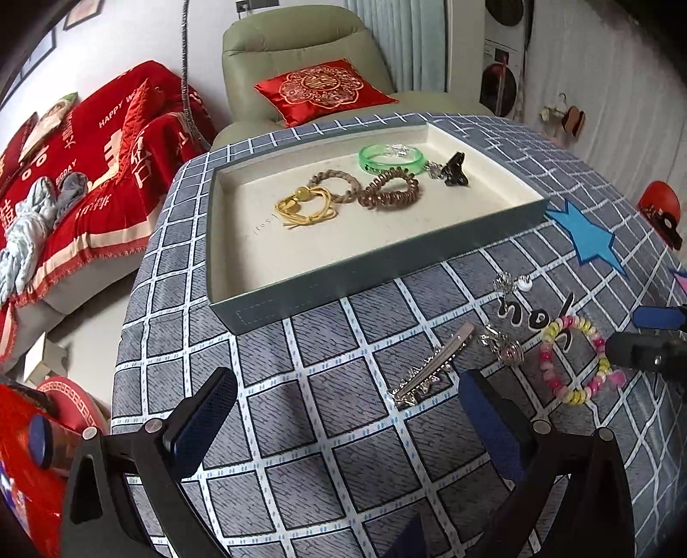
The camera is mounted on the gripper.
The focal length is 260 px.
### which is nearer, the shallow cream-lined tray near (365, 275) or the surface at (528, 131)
the shallow cream-lined tray near (365, 275)

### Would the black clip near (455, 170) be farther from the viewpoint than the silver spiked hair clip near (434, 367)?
yep

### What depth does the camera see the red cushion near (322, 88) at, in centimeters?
~73 centimeters

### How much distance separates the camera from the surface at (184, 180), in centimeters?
~31 centimeters

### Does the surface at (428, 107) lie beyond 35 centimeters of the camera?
yep

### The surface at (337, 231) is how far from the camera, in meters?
~0.21 meters

